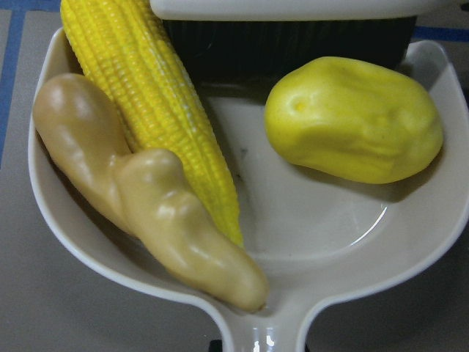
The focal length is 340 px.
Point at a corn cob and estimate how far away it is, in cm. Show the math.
Pixel: (121, 45)
Endpoints: (126, 136), (198, 99)
Apparent span = sqrt((198 - 126)^2 + (136 - 99)^2) = 81 px
True span ≈ 4.1 cm
Distance from the camera = focal length * true span / apparent span = 340 * 4.1 / 81 = 17.2 cm
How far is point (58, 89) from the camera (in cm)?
15.3
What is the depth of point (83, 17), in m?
0.177
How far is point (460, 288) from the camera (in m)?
0.218
